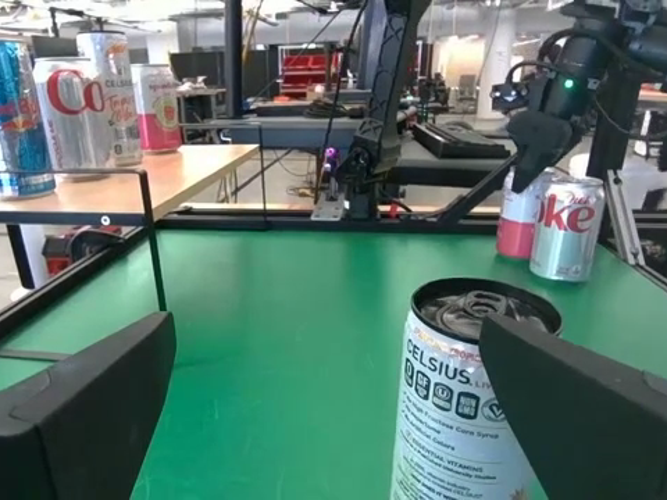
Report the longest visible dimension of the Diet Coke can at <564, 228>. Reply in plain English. It's about 4.8 inches long.
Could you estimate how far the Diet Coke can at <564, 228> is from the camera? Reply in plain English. Around 20.6 inches.
